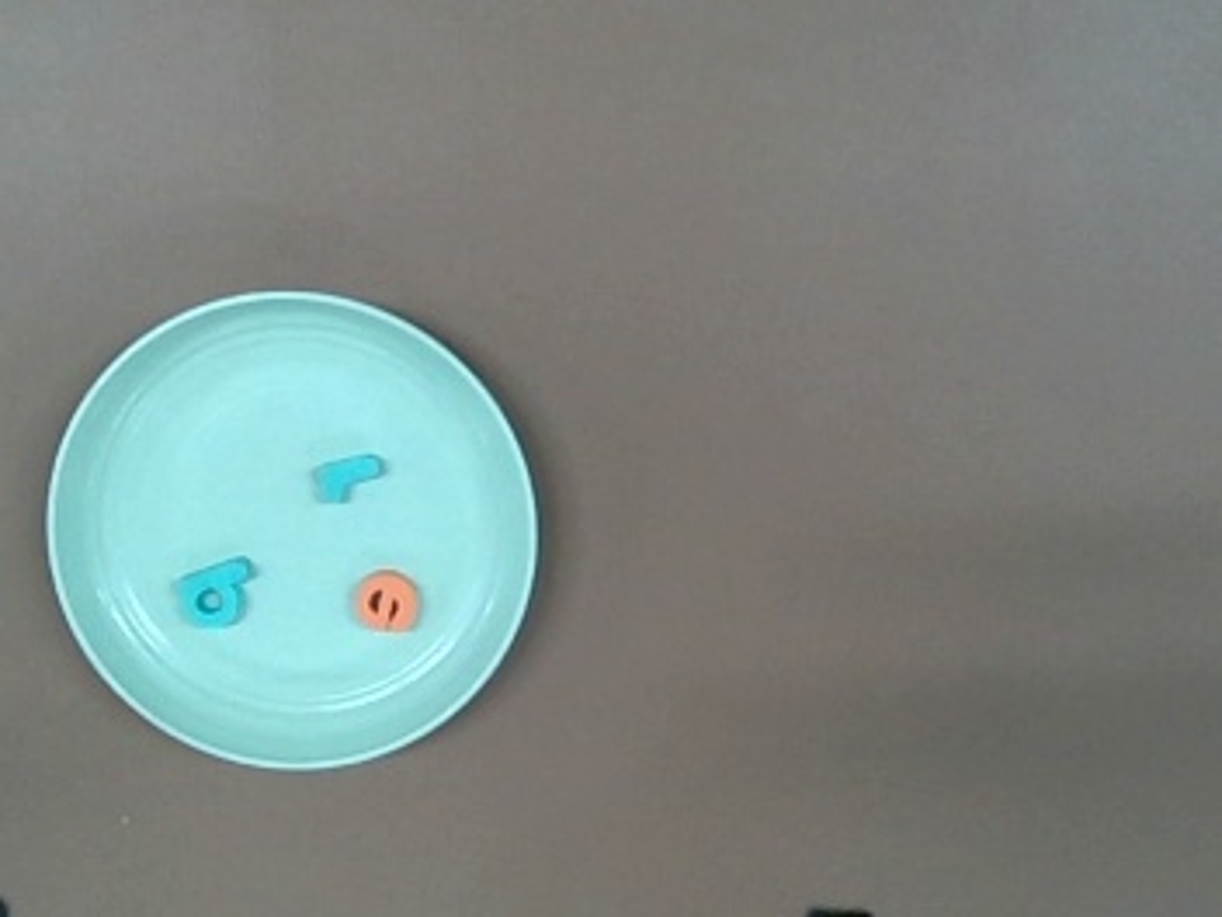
how wide the green plate at (x=137, y=623) is in mm?
=> 199 mm
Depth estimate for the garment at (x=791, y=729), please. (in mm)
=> No garment visible
